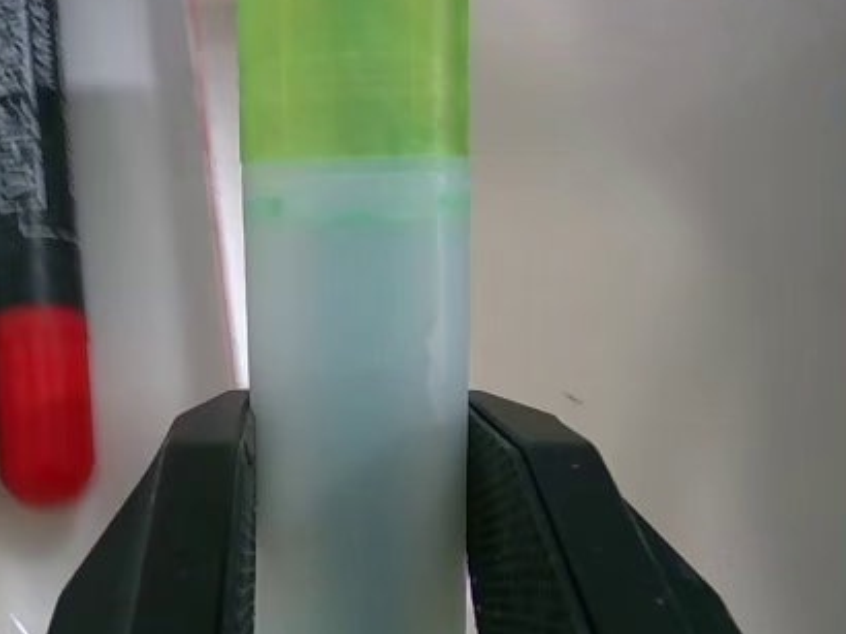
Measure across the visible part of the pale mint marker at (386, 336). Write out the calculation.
Actual size ≈ 2.5 cm
Endpoints: (250, 336), (465, 336)
Size in pixels = 465 − 250 = 215 px
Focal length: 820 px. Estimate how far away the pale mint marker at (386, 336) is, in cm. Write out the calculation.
Distance = focal length × actual size / size in pixels = 820 × 2.5 / 215 = 9.5 cm
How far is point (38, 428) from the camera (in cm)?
13.4
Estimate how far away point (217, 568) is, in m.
0.067
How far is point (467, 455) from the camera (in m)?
0.094
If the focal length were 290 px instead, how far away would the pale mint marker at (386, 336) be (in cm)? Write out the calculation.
Distance = focal length × actual size / size in pixels = 290 × 2.5 / 215 = 3.4 cm
